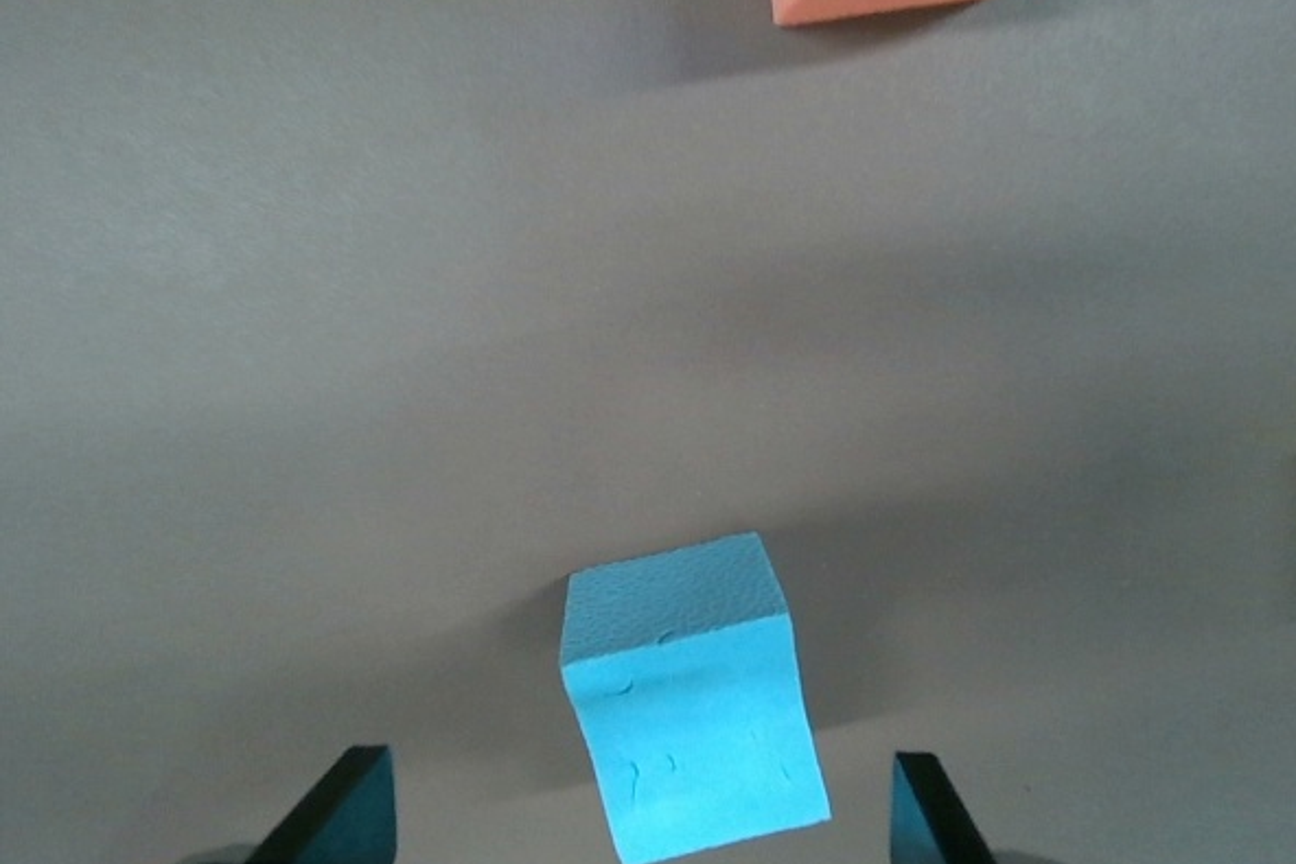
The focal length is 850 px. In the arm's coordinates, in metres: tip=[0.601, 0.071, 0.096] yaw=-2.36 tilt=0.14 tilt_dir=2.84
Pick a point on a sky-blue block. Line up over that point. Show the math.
Sky-blue block: pixel (679, 657)
Where the gripper would land: (647, 660)
Error right in the picture ≈ 0.008 m
Error up in the picture ≈ 0.000 m
Picture right, in the arm's axes = (cos(yaw), sin(yaw)) = (cos(-2.36), sin(-2.36)) = (-0.710, -0.704)
Picture up, in the arm's axes = (-sin(yaw), cos(yaw)) = (0.704, -0.710)
Move = error right × picture right + error up × picture up = 0.008 × (-0.710, -0.704) + 0.000 × (0.704, -0.710) = (-0.006, -0.006) m
Goal = tip + move = (0.601, 0.071) + (-0.006, -0.006) = (0.595, 0.065) m
Distance to move = √((-0.006)² + (-0.006)²) = 0.008 m
Lined up before moving (within 0.02 m)? 0.008 < 0.02, so yes
